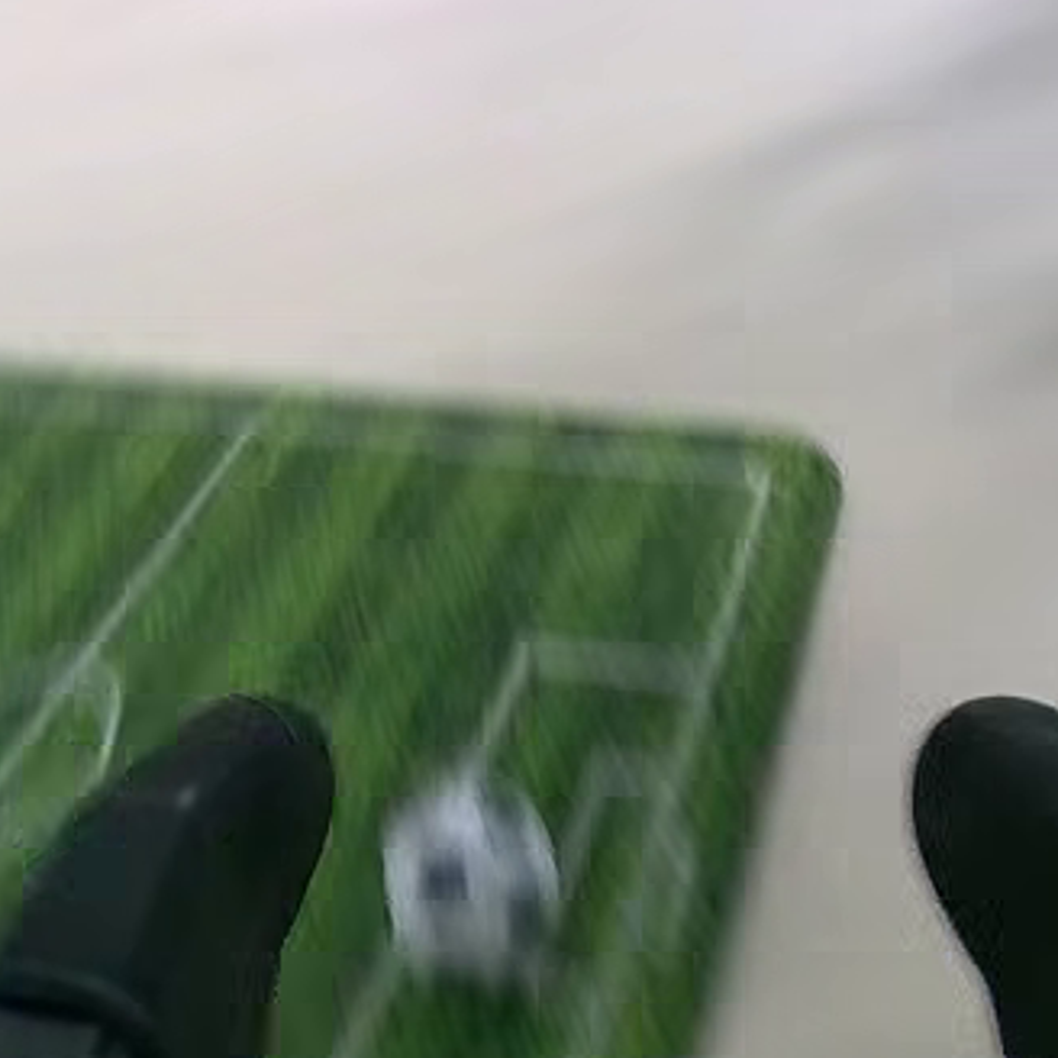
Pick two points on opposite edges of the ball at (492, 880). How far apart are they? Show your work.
Real span ≈ 2.3 cm
Edge pixels: (385, 880), (559, 880)
Span in pixels = 559 - 385 = 174 px
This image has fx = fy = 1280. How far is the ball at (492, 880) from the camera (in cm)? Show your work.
Distance from the camera = focal length × real span / span in pixels = 1280 × 2.3 / 174 = 16.9 cm
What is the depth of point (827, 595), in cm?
20.6
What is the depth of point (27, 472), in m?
0.28
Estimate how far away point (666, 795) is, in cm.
18.2
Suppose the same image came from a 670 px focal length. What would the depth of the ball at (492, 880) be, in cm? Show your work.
Distance from the camera = focal length × real span / span in pixels = 670 × 2.3 / 174 = 8.9 cm
